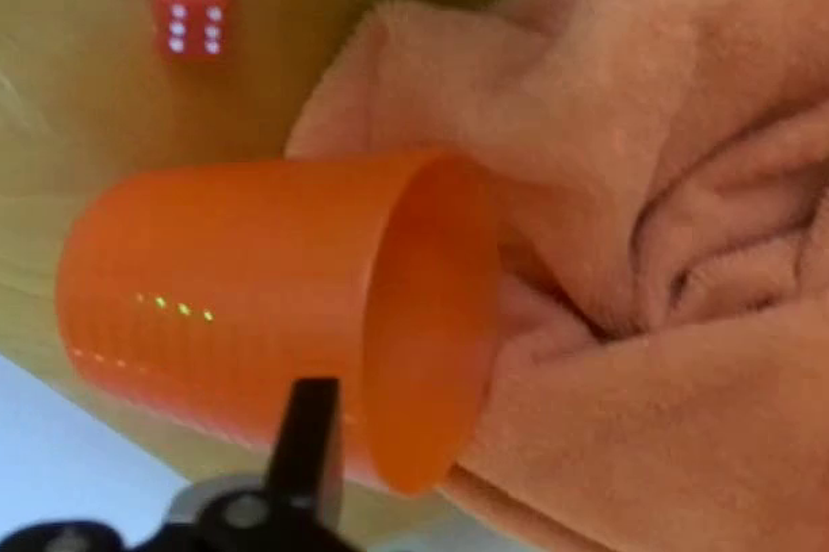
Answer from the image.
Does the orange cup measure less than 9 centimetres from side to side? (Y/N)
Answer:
Y
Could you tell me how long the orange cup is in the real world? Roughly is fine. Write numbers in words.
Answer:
Ten centimetres
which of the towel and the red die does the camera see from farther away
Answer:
The towel
